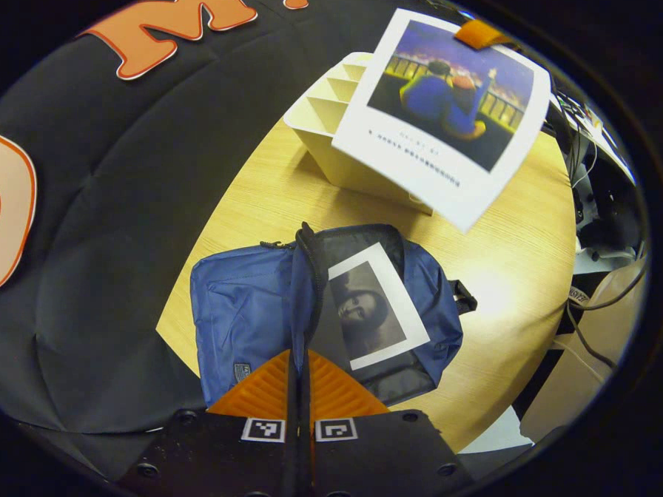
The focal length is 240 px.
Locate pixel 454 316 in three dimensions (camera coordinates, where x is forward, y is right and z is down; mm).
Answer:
(281, 173, 101)

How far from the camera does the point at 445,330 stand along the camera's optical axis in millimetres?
281

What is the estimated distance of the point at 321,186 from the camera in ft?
1.525

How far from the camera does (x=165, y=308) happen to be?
0.461 metres

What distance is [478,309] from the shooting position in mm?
310

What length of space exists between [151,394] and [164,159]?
23.99 inches

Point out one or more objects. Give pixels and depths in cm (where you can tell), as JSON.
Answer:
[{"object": "cream-coloured bookshelf", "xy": [329, 128], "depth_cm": 39.5}, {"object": "wooden table", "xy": [513, 285]}, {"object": "blue schoolbag", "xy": [254, 322], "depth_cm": 30.3}]

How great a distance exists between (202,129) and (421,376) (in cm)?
61.5

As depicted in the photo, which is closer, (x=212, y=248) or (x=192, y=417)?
(x=192, y=417)

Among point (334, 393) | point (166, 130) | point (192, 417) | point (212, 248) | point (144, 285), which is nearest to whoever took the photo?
point (192, 417)

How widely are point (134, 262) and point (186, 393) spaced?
423 mm

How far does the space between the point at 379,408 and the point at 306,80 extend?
769 mm

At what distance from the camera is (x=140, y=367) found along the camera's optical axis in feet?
1.149

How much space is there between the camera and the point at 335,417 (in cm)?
7.2

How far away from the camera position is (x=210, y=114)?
0.362m

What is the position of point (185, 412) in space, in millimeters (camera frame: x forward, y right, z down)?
(55, -51, 70)

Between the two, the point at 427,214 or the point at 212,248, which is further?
the point at 212,248

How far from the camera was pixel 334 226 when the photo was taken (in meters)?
0.425
